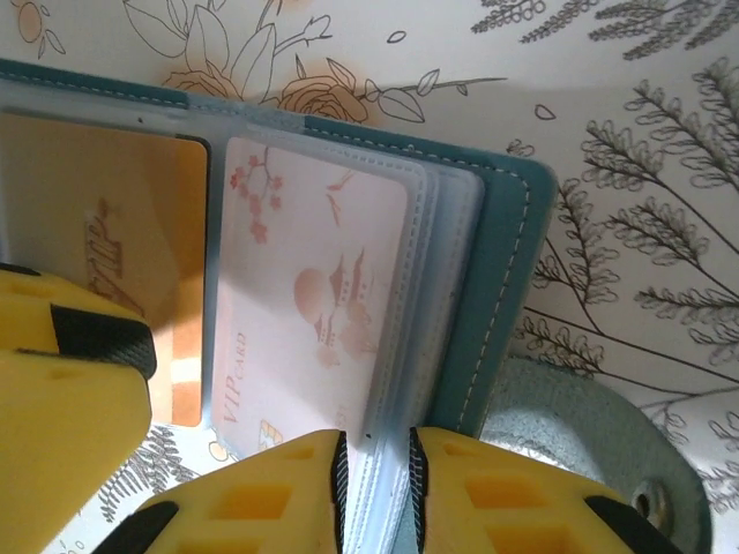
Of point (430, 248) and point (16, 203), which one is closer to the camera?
point (430, 248)

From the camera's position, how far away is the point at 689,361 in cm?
8.9

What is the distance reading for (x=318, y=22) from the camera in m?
0.105

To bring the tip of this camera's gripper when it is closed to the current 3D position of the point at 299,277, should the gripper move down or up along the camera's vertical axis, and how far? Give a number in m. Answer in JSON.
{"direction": "up", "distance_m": 0.035}

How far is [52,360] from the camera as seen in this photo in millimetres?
80

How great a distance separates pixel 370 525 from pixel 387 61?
4.12 inches

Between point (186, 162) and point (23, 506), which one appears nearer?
point (23, 506)

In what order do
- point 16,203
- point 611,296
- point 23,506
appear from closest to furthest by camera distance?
1. point 23,506
2. point 611,296
3. point 16,203

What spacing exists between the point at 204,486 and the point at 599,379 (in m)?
0.081

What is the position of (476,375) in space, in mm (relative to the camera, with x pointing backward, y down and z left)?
(-85, 19, -19)

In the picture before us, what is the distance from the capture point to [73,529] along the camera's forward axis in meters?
0.218

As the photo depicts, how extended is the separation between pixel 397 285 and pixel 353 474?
4.7 centimetres

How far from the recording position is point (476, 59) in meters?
0.092

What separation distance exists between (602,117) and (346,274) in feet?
0.189

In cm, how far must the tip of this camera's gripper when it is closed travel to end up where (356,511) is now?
2.0

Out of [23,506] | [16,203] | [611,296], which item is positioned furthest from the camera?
[16,203]

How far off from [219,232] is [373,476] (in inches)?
2.76

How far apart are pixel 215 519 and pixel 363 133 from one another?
7.5 centimetres

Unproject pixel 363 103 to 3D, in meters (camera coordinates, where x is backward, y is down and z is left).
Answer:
(-0.105, -0.040, 0.002)

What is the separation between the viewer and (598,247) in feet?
0.298

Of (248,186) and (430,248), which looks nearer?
(430,248)

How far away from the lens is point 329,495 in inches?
2.73

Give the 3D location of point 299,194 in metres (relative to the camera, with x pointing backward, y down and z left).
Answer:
(-0.094, -0.017, 0.015)

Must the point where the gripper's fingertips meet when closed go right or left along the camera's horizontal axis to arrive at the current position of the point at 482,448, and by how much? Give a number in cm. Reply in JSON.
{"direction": "right", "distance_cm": 1.8}

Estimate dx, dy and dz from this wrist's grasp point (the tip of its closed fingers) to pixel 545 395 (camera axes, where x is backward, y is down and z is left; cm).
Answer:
(-0.7, -0.9, -3.8)

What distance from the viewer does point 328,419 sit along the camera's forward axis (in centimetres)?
10.1

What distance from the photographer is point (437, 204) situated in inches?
3.05
